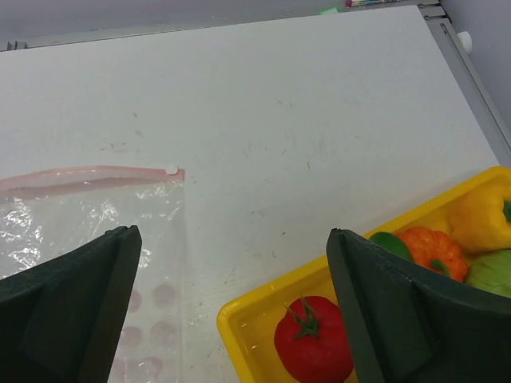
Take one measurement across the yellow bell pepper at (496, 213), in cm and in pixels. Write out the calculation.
True size ≈ 6.5 cm
Endpoints: (493, 185), (501, 248)
Size in the image = sqrt((501 - 493)^2 + (248 - 185)^2) = 64 px
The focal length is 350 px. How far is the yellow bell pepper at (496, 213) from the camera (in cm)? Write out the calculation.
Depth = focal length * true size / size in the image = 350 * 6.5 / 64 = 35.5 cm
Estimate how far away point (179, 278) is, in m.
0.40
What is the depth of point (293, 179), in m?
0.46
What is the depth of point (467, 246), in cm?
38.3
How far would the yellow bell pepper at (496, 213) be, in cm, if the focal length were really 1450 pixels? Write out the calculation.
Depth = focal length * true size / size in the image = 1450 * 6.5 / 64 = 147.3 cm
